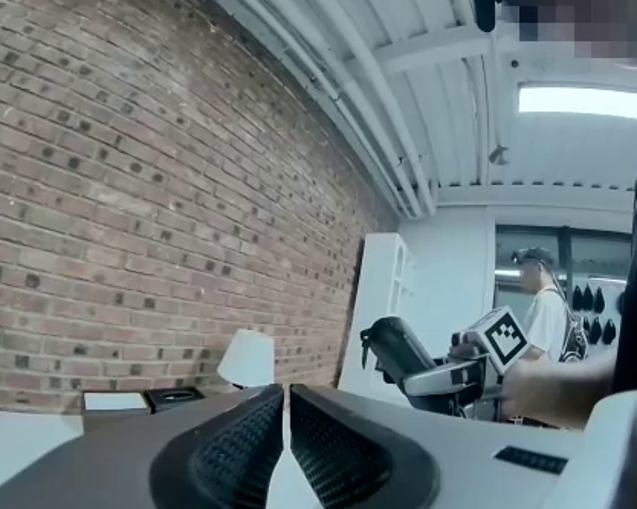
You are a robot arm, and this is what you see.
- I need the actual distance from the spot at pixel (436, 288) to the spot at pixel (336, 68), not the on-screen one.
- About 234.6 cm, straight-line.
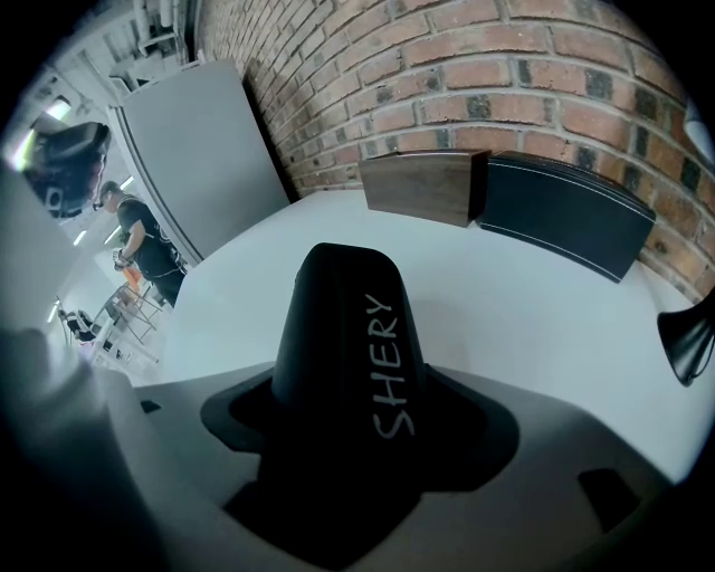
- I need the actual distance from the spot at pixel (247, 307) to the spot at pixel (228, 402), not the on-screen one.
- About 17.2 cm, straight-line.
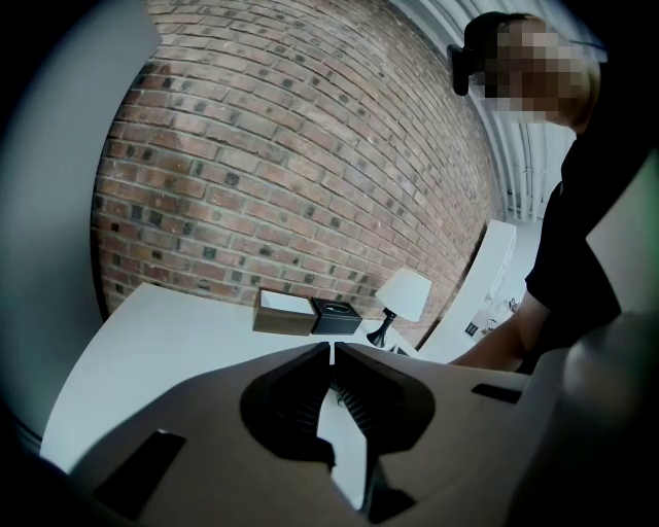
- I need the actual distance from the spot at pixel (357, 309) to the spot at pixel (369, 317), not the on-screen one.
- About 13.2 cm, straight-line.
